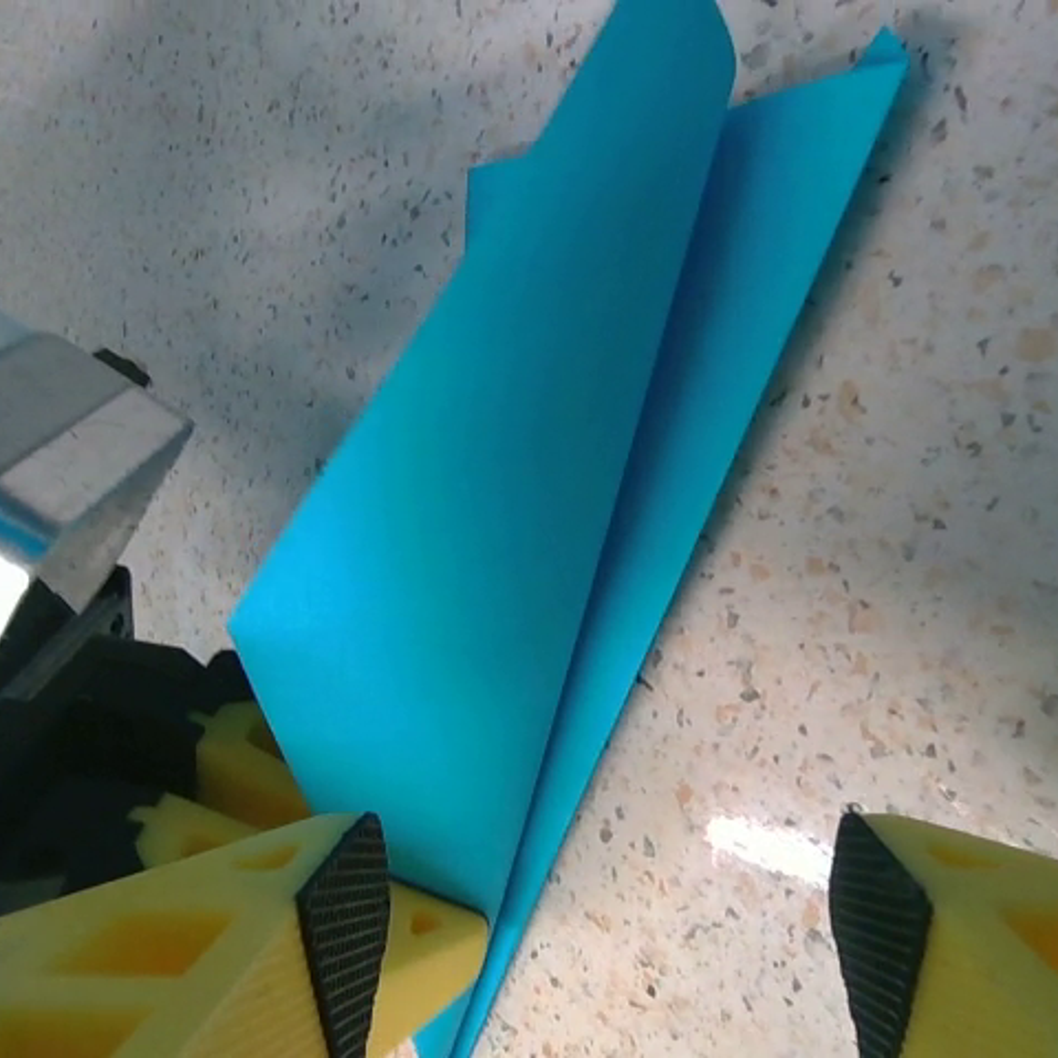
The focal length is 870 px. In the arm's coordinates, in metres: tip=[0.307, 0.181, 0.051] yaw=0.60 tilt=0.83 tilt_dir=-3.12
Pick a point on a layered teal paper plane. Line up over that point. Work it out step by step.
Layered teal paper plane: at (444, 629)
Spot straight below the gripper: (810, 764)
Gap right in the picture ~ -0.037 m
Gap up in the picture ~ 0.020 m
Picture right, in the arm's axes = (cos(yaw), sin(yaw)) = (cos(0.60), sin(0.60)) = (0.825, 0.565)
Picture up, in the arm's axes = (-sin(yaw), cos(yaw)) = (-0.565, 0.825)
Move = gap right * picture right + gap up * picture up = -0.037 * (0.825, 0.565) + 0.020 * (-0.565, 0.825) = (-0.042, -0.004) m
Target = tip + move = (0.307, 0.181) + (-0.042, -0.004) = (0.265, 0.177) m
Distance to move = sqrt((-0.042)**2 + (-0.004)**2) = 0.042 m
Already lined up (within 0.02 m)? 0.042 >= 0.02, so no
